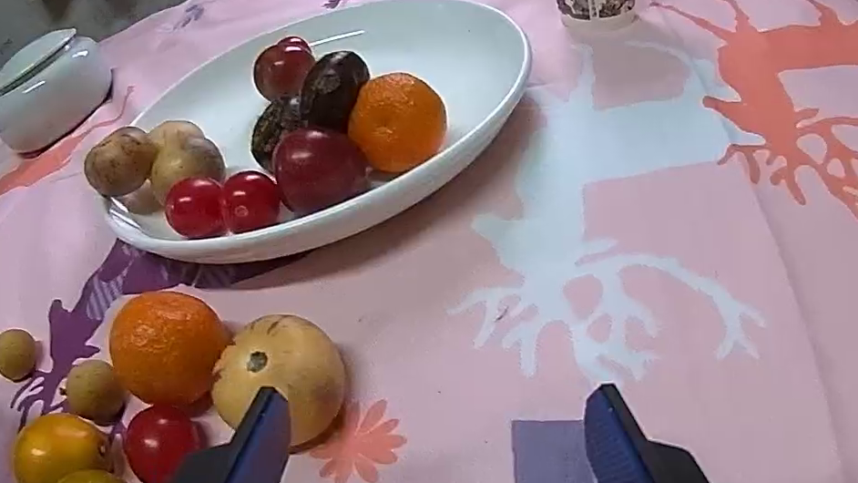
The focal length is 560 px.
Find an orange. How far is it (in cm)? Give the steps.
Position in the image: (400, 120)
Edge pixels: (360, 149), (435, 91)
Apparent span = sqrt((435 - 360)^2 + (149 - 91)^2) = 95 px
True span: about 4.2 cm
Depth = focal length * true span / apparent span = 560 * 4.2 / 95 = 24.8 cm
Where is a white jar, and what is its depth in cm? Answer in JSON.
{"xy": [56, 79], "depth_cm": 41.4}
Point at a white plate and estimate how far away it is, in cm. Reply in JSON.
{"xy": [460, 46], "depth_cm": 33.1}
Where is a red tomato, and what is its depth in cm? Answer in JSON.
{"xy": [162, 433], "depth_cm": 16.8}
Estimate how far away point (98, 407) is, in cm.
18.6
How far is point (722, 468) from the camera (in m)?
0.139
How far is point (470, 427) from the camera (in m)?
0.170
